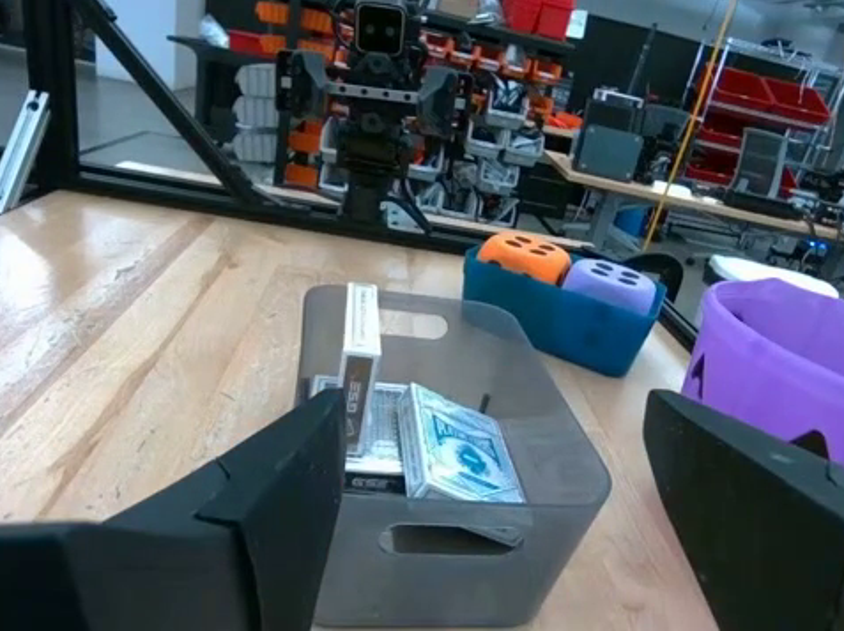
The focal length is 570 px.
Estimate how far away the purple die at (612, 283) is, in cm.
49.2
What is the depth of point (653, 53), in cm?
452.2
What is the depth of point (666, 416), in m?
0.097
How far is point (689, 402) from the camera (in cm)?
9.7
